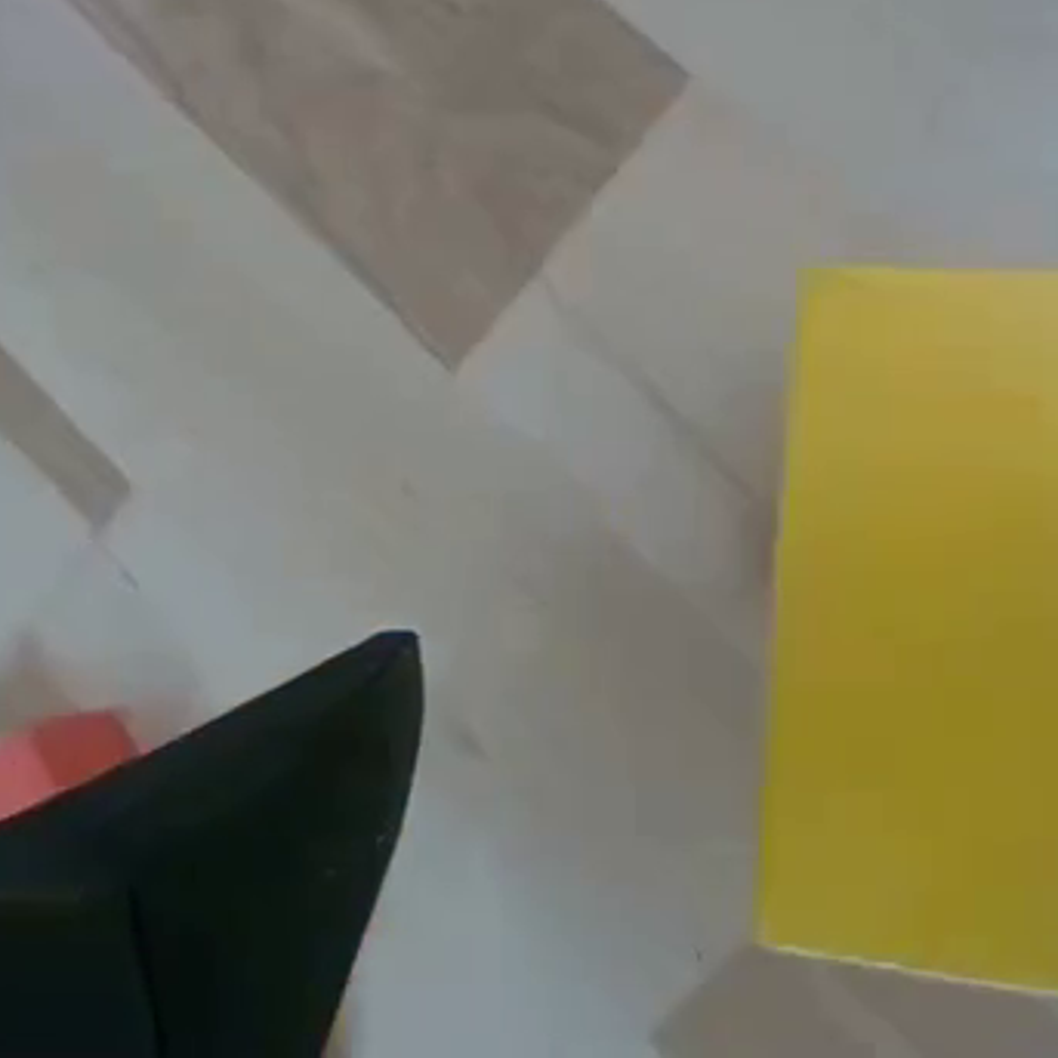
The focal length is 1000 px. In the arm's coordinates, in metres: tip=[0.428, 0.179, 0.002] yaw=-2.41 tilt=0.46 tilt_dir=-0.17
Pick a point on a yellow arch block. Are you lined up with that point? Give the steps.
Yellow arch block: at (957, 609)
Spot straight below the gripper: (769, 665)
Gap right in the image: about 0.021 m
Gap up in the image: about 0.010 m
Image right, in the arm's axes = (cos(yaw), sin(yaw)) = (cos(-2.41), sin(-2.41)) = (-0.744, -0.668)
Image up, in the arm's axes = (-sin(yaw), cos(yaw)) = (0.668, -0.744)
Move = gap right * image right + gap up * image up = 0.021 * (-0.744, -0.668) + 0.010 * (0.668, -0.744) = (-0.009, -0.021) m
Target = tip + move = (0.428, 0.179) + (-0.009, -0.021) = (0.419, 0.158) m
Distance to move = sqrt((-0.009)^2 + (-0.021)^2) = 0.023 m
Lined up (within 0.02 m)? 0.023 >= 0.02, so no
